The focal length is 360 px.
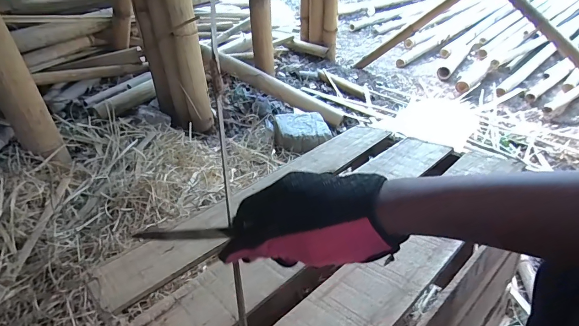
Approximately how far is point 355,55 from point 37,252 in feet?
6.538

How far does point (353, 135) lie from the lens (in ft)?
2.451

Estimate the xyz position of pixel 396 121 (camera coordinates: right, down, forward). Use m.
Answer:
(0.440, -0.170, 1.486)

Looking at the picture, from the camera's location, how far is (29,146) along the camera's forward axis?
1008mm

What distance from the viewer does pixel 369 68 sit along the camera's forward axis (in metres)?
2.064

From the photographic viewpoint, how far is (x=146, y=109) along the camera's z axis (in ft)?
4.515

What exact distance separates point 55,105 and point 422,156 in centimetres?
147.2

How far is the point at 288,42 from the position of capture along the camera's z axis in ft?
6.936

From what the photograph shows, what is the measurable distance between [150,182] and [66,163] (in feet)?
0.947

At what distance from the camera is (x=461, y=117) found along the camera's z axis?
1547 mm

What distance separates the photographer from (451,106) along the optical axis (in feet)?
5.480

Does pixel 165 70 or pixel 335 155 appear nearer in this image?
pixel 335 155

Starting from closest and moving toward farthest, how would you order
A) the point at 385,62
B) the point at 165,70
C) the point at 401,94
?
1. the point at 165,70
2. the point at 401,94
3. the point at 385,62

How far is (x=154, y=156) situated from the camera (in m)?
1.140

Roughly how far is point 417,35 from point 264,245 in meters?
2.687

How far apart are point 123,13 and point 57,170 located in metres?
0.878

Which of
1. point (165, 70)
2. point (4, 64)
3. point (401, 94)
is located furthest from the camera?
point (401, 94)

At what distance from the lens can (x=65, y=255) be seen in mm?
825

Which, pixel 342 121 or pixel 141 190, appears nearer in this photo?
pixel 141 190

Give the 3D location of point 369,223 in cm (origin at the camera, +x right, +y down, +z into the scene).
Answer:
(5.9, 4.4, 26.7)

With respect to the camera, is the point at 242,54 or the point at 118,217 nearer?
the point at 118,217

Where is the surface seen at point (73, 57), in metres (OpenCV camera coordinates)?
(-0.969, -0.476, 1.623)

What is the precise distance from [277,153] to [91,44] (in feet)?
3.459
